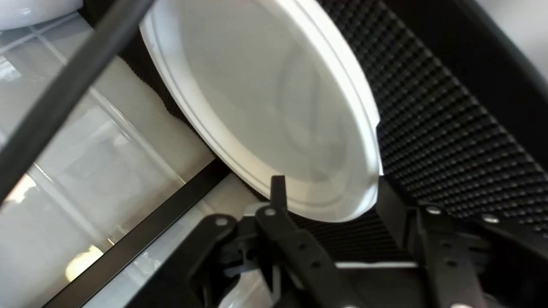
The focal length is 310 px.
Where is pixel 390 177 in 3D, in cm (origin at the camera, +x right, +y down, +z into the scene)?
(5.7, 1.1, 15.6)

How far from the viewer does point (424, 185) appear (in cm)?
17.8

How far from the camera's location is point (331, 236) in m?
0.316

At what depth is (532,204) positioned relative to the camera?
138 mm

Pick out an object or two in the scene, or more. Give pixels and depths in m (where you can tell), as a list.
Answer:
- textured black bottom shelf (454,124): 0.139 m
- pale round plate (260,85)

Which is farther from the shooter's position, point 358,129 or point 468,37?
point 358,129

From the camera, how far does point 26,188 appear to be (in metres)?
0.335

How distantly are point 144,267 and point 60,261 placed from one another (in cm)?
8.3

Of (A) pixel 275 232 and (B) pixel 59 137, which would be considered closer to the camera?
(A) pixel 275 232

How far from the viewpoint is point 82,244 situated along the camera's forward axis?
1.111ft

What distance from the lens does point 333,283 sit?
7.7 cm

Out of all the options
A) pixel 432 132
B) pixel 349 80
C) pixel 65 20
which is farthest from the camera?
pixel 65 20

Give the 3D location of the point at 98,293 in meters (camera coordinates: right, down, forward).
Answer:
(-0.184, 0.143, 0.326)

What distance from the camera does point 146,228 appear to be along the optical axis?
1.143 feet

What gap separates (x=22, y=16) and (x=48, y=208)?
20.6 cm

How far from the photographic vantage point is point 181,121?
40.2cm

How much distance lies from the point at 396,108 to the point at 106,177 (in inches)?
13.05

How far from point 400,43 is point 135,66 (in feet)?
1.125
